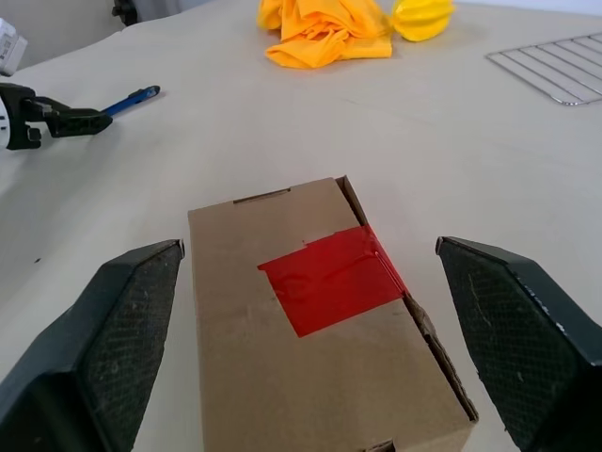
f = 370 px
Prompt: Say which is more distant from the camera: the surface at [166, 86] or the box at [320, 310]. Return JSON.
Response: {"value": "surface at [166, 86]"}

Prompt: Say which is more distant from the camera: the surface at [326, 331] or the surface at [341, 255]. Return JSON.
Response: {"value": "surface at [341, 255]"}

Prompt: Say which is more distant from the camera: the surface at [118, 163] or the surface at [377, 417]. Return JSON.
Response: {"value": "surface at [118, 163]"}

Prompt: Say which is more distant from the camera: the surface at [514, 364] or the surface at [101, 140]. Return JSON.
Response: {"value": "surface at [101, 140]"}

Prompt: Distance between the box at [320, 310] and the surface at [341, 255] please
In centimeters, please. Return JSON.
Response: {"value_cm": 3.3}

